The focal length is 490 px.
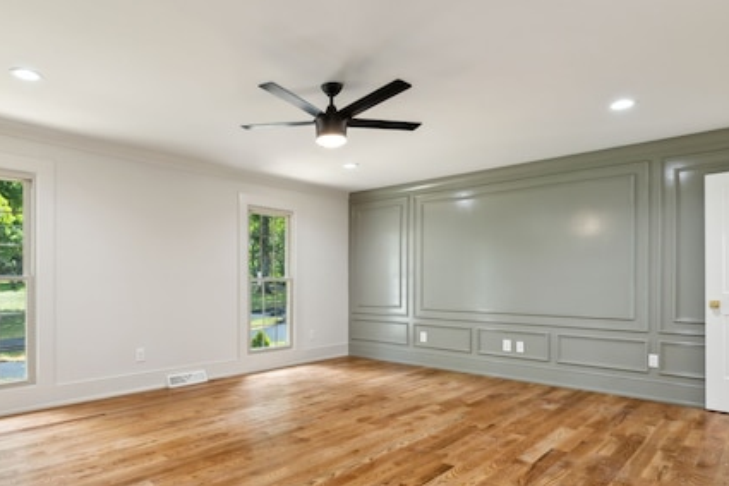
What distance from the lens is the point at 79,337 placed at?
13.6 ft

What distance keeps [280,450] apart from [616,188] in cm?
419

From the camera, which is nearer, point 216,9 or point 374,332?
point 216,9

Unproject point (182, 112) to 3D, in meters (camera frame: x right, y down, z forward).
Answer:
(-1.44, -1.02, 3.75)

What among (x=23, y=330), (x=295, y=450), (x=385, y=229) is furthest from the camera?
(x=385, y=229)

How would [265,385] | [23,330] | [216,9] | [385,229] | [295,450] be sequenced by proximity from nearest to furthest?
1. [216,9]
2. [295,450]
3. [23,330]
4. [265,385]
5. [385,229]

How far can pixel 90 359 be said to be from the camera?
4.20m

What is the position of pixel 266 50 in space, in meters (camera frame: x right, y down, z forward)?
(-0.57, -1.09, 2.82)

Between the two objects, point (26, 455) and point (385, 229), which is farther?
point (385, 229)

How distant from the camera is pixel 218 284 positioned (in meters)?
5.43

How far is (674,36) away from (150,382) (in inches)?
192

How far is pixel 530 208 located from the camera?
5.80 meters

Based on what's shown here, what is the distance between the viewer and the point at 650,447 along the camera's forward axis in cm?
350

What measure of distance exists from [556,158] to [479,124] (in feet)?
5.44

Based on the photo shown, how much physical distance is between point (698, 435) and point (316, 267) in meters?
4.37

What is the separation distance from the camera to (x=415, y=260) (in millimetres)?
6643

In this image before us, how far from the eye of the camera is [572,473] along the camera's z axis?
2.96 meters

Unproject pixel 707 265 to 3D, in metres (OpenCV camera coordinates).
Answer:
(2.89, 0.22, 4.64)

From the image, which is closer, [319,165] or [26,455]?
[26,455]

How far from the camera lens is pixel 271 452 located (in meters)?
3.06

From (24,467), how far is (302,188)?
464 cm

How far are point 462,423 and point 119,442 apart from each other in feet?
8.49

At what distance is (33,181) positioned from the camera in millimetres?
3969
